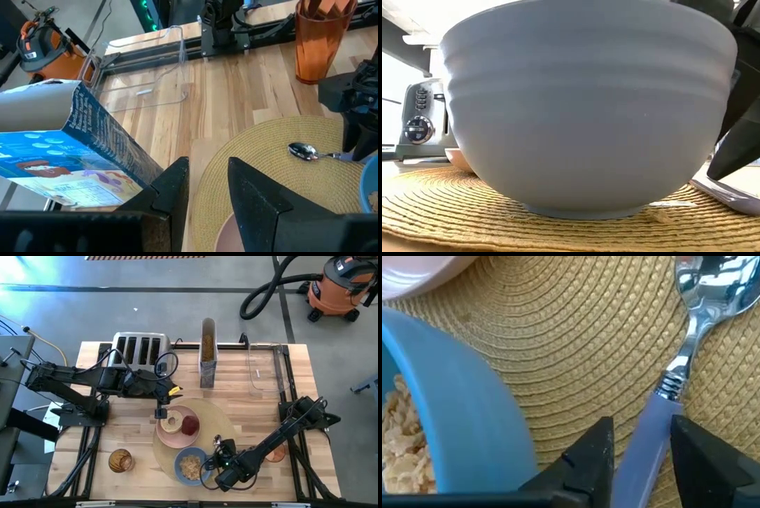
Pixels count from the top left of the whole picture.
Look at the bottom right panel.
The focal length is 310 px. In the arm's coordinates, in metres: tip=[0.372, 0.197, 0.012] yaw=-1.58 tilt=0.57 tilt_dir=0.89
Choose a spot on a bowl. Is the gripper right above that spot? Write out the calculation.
Bowl: pixel (428, 394)
Where the gripper would land: (646, 427)
Gap right in the image ≈ -0.038 m
Gap up in the image ≈ 0.014 m
Image right, in the arm's axes = (cos(yaw), sin(yaw)) = (cos(-1.58), sin(-1.58)) = (-0.009, -1.000)
Image up, in the arm's axes = (-sin(yaw), cos(yaw)) = (1.000, -0.009)
Move = gap right * image right + gap up * image up = -0.038 * (-0.009, -1.000) + 0.014 * (1.000, -0.009) = (0.014, 0.038) m
Target = tip + move = (0.372, 0.197) + (0.014, 0.038) = (0.386, 0.235) m
Distance to move = sqrt(0.014^2 + 0.038^2) = 0.040 m
Lined up (within 0.02 m)? 0.040 >= 0.02, so no
